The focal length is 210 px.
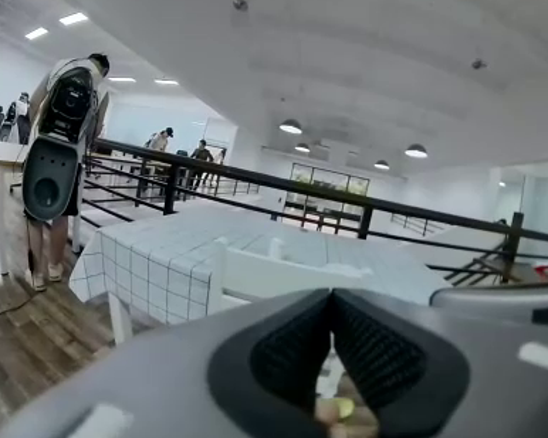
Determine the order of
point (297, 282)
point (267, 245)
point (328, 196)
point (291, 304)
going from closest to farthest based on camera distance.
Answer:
point (291, 304)
point (297, 282)
point (267, 245)
point (328, 196)

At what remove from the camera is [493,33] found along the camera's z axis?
111.9cm

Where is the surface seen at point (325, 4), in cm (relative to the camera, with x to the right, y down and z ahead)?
(52.9, -282.6, 192.7)

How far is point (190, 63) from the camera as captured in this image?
2.596 metres

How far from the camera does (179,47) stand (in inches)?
89.29

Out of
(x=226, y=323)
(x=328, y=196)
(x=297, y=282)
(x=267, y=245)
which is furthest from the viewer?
(x=328, y=196)

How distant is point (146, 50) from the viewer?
197.3cm

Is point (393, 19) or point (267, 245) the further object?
point (393, 19)

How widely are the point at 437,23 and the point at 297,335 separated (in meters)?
3.490

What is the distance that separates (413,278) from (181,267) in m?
0.760

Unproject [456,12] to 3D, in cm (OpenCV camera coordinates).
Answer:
(203.2, -242.9, 117.7)

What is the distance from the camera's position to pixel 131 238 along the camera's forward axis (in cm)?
61.0

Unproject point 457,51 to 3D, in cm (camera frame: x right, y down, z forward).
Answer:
(254.3, -237.6, 173.0)

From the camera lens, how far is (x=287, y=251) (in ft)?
2.681

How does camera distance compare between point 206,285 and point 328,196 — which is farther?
point 328,196

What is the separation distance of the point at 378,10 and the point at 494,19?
1.530 metres

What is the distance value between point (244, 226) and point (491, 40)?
12.086 ft

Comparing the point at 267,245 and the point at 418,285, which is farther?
the point at 267,245

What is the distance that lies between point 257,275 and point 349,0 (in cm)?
324.3

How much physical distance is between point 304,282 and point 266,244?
0.384 meters

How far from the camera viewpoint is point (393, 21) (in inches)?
70.44

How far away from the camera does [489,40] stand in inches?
49.33

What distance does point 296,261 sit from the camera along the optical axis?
729mm
